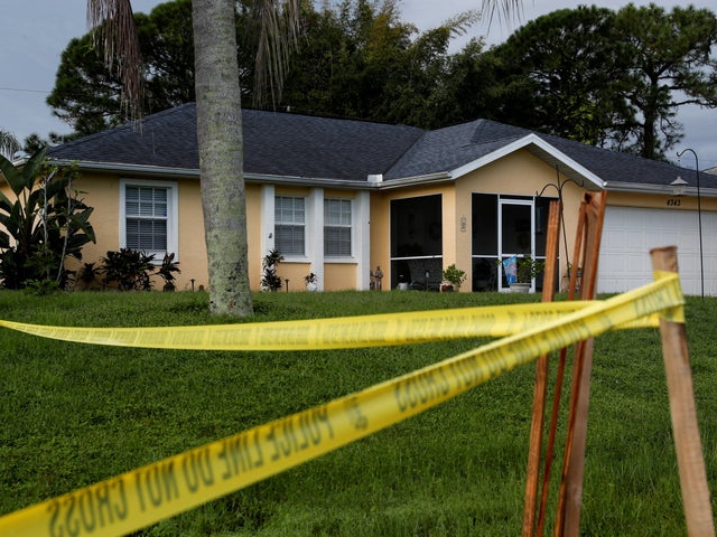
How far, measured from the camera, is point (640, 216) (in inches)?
838

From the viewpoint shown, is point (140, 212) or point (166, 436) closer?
point (166, 436)

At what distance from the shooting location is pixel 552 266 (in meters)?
2.93

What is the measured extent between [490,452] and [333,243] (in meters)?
14.2

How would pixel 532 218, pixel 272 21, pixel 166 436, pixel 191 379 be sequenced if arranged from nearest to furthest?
pixel 166 436 < pixel 191 379 < pixel 272 21 < pixel 532 218

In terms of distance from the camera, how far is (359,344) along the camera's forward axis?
235 centimetres

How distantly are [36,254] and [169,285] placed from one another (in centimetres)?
406

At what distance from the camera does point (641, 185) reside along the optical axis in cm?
2069

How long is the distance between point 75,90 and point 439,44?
54.2 ft

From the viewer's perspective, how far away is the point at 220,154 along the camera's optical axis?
359 inches

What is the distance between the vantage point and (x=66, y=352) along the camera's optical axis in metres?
7.43

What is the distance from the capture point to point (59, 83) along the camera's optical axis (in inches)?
1455

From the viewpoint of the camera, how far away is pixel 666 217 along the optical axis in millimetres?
21692

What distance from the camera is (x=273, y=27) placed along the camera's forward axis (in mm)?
10189

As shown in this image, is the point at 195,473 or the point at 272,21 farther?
the point at 272,21

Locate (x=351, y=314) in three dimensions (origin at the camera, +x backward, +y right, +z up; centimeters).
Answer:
(-1020, -9, -58)

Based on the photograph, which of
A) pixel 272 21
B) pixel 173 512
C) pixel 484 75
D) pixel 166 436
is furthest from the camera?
pixel 484 75

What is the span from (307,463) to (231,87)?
17.3 ft

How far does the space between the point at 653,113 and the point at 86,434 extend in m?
37.5

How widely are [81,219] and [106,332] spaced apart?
10067 millimetres

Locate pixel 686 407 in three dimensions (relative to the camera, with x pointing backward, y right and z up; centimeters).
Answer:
(-200, 80, -34)

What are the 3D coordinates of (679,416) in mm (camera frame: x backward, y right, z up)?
(-2011, 791, -366)
